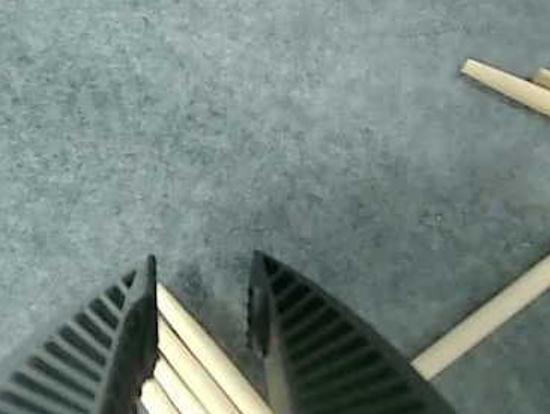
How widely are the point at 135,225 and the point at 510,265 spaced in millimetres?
91

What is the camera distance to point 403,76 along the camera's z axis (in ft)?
0.556

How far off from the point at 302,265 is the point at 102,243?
0.049m

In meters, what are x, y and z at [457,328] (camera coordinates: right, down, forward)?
(0.043, 0.029, 0.169)

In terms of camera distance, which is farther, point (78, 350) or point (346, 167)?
point (346, 167)

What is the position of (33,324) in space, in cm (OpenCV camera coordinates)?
(-5.9, 2.9, 16.3)

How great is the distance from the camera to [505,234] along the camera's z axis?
0.171 metres

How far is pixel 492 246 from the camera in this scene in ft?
0.560

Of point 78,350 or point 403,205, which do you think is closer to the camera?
point 78,350

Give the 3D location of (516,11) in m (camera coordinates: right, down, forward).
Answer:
(0.059, -0.048, 0.172)

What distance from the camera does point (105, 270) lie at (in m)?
0.164

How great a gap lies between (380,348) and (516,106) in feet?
0.303

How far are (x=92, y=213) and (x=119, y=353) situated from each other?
0.069 meters

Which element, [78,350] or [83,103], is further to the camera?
[83,103]

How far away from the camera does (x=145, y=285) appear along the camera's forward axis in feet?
0.399

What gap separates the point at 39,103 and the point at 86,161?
0.062ft

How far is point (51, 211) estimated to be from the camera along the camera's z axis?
0.163 m

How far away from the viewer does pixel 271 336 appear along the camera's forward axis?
0.113 meters

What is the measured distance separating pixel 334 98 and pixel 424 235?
4.0cm

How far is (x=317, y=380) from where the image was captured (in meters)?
0.097

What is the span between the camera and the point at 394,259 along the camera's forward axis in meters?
0.169
